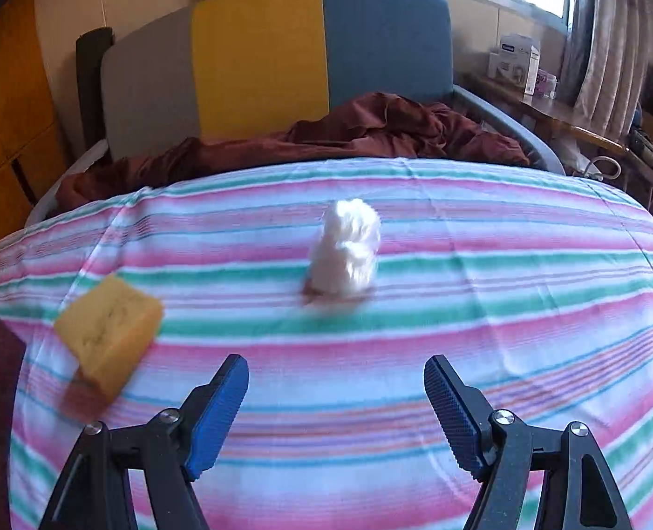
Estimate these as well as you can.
> Which is farther out, point [367, 412] or point [190, 179]?
a: point [367, 412]
b: point [190, 179]
b
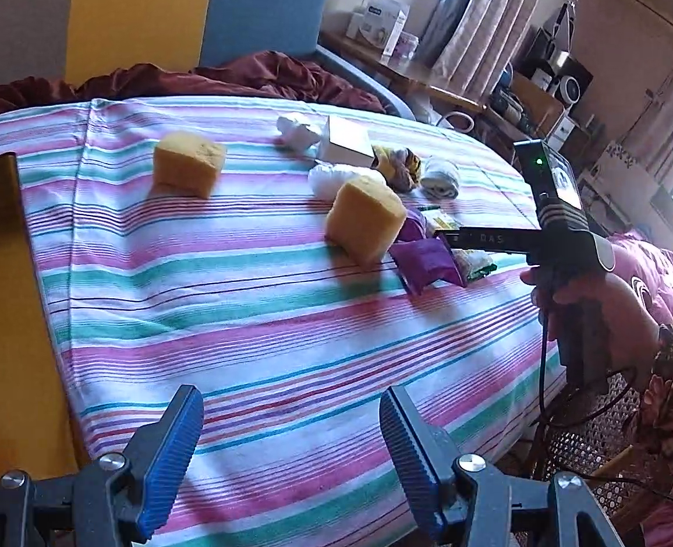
> Which is farther out, point [277, 492] or point [134, 243]?
a: point [277, 492]
b: point [134, 243]
b
